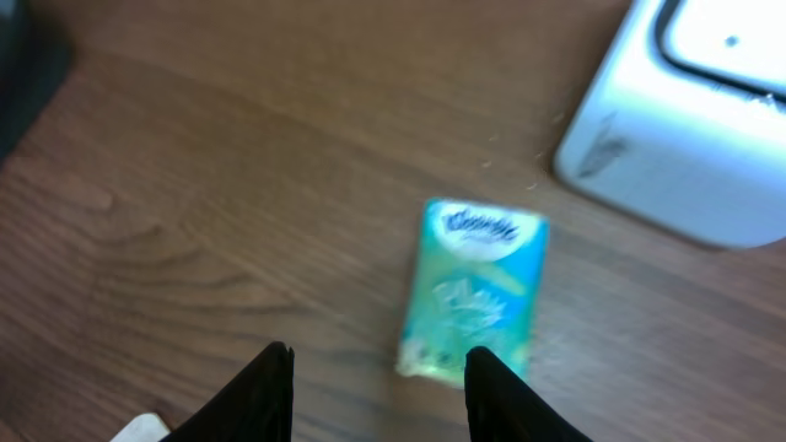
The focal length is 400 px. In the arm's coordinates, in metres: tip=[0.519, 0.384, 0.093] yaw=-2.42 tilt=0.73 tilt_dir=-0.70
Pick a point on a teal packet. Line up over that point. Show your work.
Teal packet: pixel (484, 241)
Spot straight below the gripper: (416, 351)
Offset right in the picture ≈ 0.032 m
Offset up in the picture ≈ 0.046 m
Picture right, in the arm's axes = (cos(yaw), sin(yaw)) = (cos(-2.42), sin(-2.42)) = (-0.751, -0.661)
Picture up, in the arm's axes = (-sin(yaw), cos(yaw)) = (0.661, -0.751)
Move = offset right · picture right + offset up · picture up = 0.032 · (-0.751, -0.661) + 0.046 · (0.661, -0.751) = (0.006, -0.056) m
Target = tip + move = (0.519, 0.384) + (0.006, -0.056) = (0.525, 0.328) m
Length of the move = √(0.006² + (-0.056)²) = 0.056 m
Lined up before the move (within 0.02 m)? 0.056 ≥ 0.02, so no
